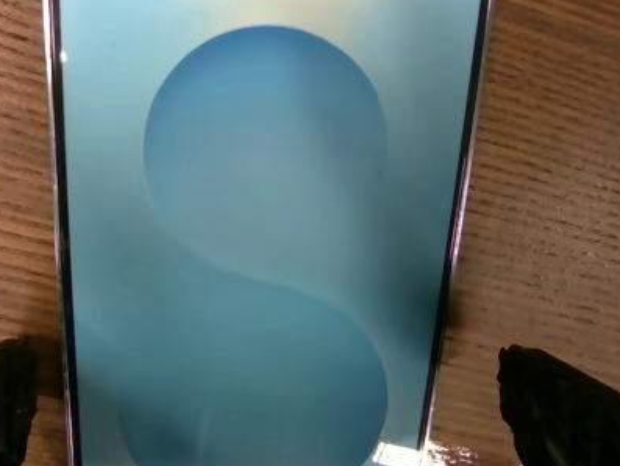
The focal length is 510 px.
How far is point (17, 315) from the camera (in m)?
0.096
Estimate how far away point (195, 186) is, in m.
0.087
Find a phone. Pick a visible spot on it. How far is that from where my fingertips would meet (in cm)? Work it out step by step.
Where the fingertips would meet: at (274, 370), depth ≈ 9.5 cm
Phone: at (266, 32), depth ≈ 8.3 cm
Ahead = object depth - fingertip depth = 8.3 - 9.5 = -1.2 cm
Right of the fingertips ≈ -0.1 cm
Down from the fingertips ≈ -6.0 cm
Total distance = sqrt(ahead^2 + right^2 + down^2) = sqrt((-1.2)^2 + (-0.1)^2 + (-6.0)^2) = 6.1 cm
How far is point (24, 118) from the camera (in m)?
0.087
